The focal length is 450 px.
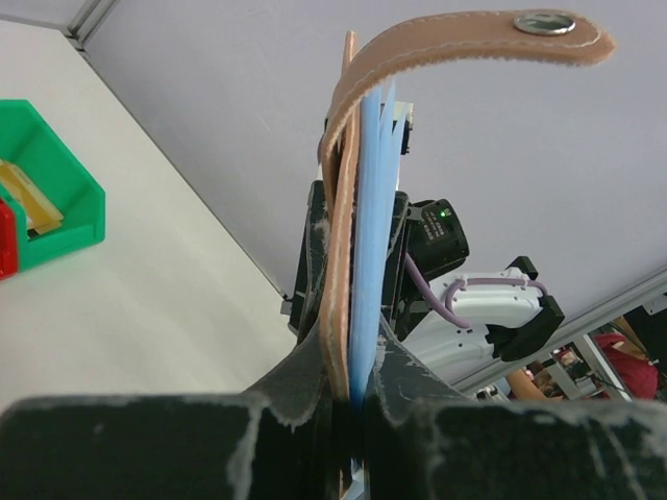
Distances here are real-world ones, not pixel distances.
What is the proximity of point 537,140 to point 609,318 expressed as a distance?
352mm

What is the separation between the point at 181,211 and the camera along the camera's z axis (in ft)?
2.594

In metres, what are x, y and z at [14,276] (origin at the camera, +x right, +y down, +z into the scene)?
(-0.343, 0.029, 0.499)

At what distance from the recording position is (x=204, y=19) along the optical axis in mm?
832

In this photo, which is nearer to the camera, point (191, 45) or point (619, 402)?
point (619, 402)

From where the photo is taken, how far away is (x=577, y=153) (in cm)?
74.0

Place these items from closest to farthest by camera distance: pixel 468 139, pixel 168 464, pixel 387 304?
pixel 168 464, pixel 387 304, pixel 468 139

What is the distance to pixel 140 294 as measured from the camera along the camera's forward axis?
0.615 meters

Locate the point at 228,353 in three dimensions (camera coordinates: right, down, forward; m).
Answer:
(-0.155, 0.154, 0.679)

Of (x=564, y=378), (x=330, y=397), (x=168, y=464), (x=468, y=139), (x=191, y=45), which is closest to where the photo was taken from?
(x=168, y=464)

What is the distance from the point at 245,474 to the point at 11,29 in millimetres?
926

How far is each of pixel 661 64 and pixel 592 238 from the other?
29.3 centimetres

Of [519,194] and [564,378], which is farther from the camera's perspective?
[564,378]

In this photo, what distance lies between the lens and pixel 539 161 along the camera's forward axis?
0.760m

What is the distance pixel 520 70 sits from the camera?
2.383 ft

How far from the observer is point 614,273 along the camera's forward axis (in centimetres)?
78.2

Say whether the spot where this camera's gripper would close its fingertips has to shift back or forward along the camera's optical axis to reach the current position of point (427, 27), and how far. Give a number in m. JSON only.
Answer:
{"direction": "back", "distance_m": 0.071}

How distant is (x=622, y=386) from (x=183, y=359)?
90.5 cm

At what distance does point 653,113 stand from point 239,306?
0.745 meters

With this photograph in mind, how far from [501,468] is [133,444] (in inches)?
1.03

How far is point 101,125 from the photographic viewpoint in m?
0.758

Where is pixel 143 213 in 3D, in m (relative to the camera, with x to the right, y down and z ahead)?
(-0.293, -0.057, 0.711)

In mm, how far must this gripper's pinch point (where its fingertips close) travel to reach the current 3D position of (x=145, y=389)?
474

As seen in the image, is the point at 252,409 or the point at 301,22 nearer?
the point at 252,409

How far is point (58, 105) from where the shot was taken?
0.708 metres

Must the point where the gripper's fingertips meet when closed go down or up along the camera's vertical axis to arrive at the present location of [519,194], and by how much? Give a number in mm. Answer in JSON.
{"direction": "up", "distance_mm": 118}

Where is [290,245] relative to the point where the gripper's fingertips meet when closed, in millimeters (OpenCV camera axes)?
(-93, -29, 780)
